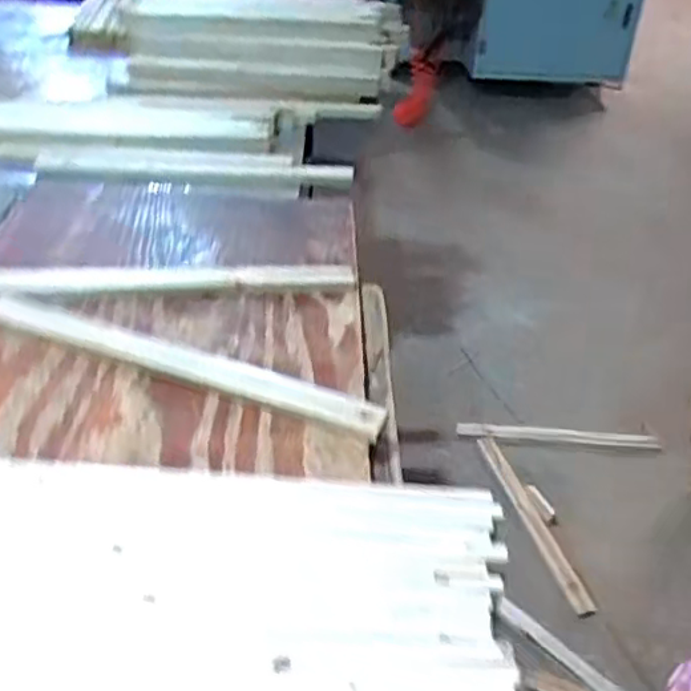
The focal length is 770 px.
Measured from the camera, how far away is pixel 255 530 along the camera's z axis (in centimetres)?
63.3

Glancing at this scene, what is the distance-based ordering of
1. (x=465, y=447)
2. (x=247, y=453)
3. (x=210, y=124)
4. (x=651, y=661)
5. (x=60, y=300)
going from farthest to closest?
(x=465, y=447) → (x=210, y=124) → (x=651, y=661) → (x=60, y=300) → (x=247, y=453)

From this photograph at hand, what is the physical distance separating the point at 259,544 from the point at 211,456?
0.145 meters

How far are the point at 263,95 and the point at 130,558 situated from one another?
132.1 centimetres

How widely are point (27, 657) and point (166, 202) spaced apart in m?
0.777

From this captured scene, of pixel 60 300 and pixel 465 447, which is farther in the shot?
pixel 465 447

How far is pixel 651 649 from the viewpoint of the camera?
1.336 m

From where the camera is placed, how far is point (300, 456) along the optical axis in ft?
2.476

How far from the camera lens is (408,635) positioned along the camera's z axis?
568 millimetres

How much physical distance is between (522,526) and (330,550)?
1.041 meters

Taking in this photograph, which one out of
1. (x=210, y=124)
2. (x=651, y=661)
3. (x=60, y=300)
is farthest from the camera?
(x=210, y=124)

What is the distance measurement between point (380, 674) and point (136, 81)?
4.369ft

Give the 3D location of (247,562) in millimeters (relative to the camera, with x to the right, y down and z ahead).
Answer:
(-77, 172, 612)

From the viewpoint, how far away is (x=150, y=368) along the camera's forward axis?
84.7cm

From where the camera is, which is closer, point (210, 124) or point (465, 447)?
point (210, 124)

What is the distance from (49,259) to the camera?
3.240 feet

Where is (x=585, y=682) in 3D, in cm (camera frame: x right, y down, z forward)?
(41.6, 58.5, 130.4)

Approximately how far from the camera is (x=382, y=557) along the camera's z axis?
2.028ft

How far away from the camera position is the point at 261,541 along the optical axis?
625mm

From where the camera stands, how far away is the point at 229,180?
1357 millimetres

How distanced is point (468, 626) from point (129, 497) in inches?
11.83

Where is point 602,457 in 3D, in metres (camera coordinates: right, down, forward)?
(0.589, 0.258, 1.724)

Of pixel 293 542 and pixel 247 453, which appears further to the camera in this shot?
pixel 247 453
